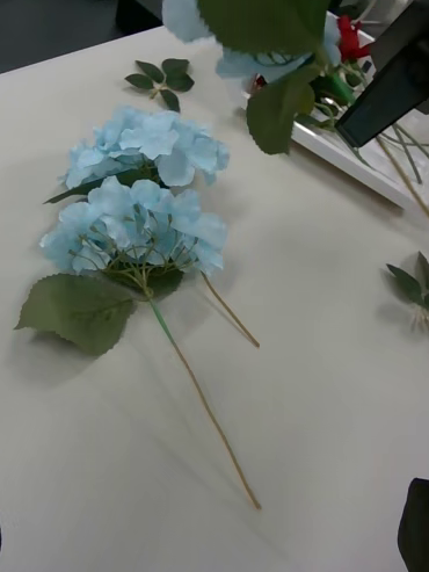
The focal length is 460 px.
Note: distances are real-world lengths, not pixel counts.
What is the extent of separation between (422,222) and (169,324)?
46.3 cm

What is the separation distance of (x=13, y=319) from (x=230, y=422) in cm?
21.2

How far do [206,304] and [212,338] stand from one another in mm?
39

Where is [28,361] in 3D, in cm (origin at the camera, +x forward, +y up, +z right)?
(37.8, -6.3, -15.6)

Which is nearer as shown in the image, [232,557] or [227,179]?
[232,557]

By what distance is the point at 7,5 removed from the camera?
1980 millimetres

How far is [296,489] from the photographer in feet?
1.298

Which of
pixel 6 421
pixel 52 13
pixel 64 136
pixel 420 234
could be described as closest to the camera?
pixel 6 421

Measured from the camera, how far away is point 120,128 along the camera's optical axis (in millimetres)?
453

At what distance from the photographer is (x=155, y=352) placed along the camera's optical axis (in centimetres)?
42.4

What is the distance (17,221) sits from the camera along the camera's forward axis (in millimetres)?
453

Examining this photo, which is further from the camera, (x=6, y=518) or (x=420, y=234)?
(x=420, y=234)

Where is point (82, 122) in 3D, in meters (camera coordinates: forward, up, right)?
(0.572, 0.211, -0.169)

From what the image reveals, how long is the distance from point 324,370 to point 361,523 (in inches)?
5.56

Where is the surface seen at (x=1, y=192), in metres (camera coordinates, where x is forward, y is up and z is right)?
(0.467, 0.099, -0.224)

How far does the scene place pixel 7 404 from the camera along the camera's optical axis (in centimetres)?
35.4

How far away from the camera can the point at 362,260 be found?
0.598 metres

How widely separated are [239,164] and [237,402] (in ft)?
1.135

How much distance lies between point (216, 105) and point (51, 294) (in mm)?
443

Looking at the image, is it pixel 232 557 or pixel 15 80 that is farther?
pixel 15 80

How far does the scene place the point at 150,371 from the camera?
0.410 metres

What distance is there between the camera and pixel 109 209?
398 millimetres

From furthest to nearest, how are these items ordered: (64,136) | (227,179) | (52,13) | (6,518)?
(52,13) > (227,179) > (64,136) > (6,518)
